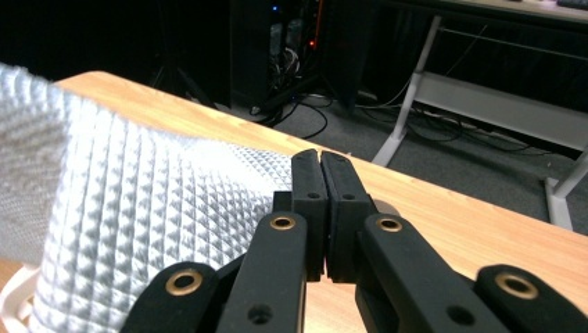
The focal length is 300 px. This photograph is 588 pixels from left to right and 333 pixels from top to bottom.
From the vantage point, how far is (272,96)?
1.658 meters

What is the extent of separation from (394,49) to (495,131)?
0.733m

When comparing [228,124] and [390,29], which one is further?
[390,29]

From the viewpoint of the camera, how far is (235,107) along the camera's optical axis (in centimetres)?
161.9

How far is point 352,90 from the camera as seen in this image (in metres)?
1.458

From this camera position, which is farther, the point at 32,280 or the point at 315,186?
the point at 32,280

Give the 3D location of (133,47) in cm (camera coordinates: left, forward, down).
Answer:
(67.1, 125.8, -49.7)

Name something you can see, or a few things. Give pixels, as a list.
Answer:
- cloth (140, 214)

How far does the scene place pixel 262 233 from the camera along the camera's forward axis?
0.068 metres

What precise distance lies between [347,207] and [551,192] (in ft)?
5.489

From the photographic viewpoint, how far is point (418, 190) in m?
0.345

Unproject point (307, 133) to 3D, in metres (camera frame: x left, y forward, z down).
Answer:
(-0.072, 1.604, -0.171)

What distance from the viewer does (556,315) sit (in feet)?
0.157

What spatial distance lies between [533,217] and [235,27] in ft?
5.004

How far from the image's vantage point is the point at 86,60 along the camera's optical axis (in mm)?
1114

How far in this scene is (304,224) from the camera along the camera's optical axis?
0.235 ft

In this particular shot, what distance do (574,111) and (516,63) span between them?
42.0 centimetres

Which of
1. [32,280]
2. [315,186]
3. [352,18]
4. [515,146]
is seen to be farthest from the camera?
[515,146]
